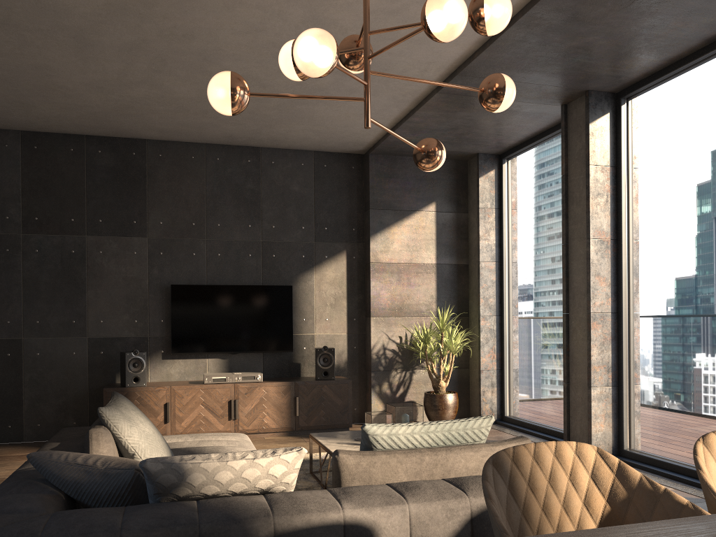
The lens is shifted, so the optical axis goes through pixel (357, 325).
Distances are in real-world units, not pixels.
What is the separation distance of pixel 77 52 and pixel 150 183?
2094 millimetres

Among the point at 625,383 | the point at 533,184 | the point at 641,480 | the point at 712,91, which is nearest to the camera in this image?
the point at 641,480

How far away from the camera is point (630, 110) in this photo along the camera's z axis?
4959mm

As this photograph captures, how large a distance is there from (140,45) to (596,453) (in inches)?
160

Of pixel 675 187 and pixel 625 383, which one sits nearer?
pixel 675 187

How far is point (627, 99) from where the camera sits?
4.99 metres

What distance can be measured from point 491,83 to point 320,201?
3939 mm

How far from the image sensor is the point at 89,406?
621 cm

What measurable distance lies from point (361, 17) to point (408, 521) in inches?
126

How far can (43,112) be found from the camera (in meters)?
5.53

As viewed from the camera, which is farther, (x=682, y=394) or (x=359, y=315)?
(x=359, y=315)

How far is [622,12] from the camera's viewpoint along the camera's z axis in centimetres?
374

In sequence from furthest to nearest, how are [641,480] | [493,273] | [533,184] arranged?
[493,273] > [533,184] > [641,480]

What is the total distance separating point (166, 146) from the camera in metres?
6.42

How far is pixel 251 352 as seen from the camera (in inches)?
259

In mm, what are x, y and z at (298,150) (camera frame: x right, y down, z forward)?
(-658, -1920, 6797)

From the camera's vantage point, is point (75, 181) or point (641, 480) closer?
point (641, 480)

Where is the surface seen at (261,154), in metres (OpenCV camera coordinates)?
(-1.04, -1.84, 6.69)

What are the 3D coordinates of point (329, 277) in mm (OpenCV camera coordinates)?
(-316, -527, 6899)

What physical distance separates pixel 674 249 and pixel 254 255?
4.06 m

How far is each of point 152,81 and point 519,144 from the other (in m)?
3.71

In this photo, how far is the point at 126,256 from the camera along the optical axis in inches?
248

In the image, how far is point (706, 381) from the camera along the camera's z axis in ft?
14.0
